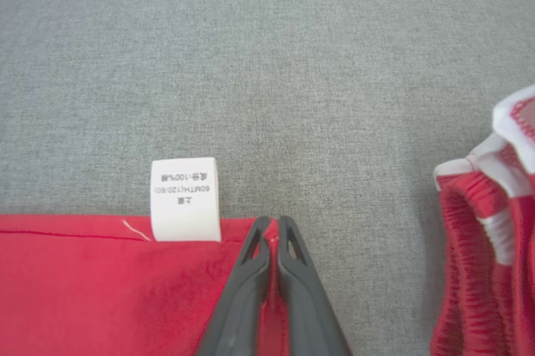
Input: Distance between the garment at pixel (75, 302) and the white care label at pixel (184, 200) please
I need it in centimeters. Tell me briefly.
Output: Looks like 7.4 cm.
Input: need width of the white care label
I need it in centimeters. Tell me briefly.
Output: 2.5 cm
